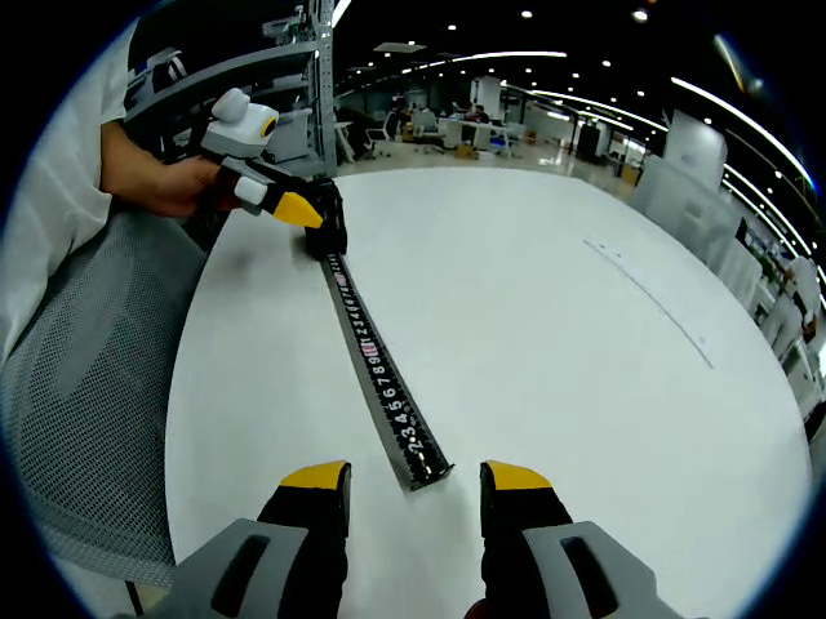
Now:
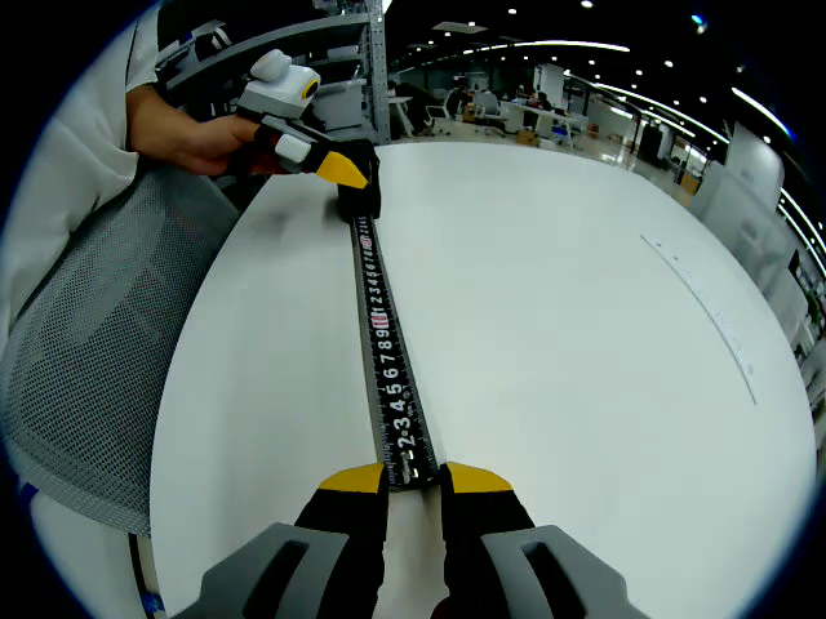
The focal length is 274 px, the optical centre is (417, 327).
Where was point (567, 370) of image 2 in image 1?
[534, 367]
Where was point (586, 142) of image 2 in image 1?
[524, 149]
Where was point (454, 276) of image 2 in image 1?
[424, 300]
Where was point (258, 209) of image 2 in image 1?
[225, 248]
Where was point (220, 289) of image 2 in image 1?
[202, 332]
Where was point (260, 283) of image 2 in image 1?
[243, 323]
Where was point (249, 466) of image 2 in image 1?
hidden
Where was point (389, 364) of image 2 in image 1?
[386, 385]
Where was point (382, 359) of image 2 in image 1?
[379, 382]
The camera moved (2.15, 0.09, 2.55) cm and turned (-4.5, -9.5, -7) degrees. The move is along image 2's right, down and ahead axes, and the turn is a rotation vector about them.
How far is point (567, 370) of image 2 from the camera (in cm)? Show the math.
Match in image 1: (534, 367)
Lens distortion: too large to triangulate
Depth ≈ 15.5 cm
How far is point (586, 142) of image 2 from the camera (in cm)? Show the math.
Match in image 1: (524, 149)
Lens distortion: too large to triangulate
Depth ≈ 343.0 cm
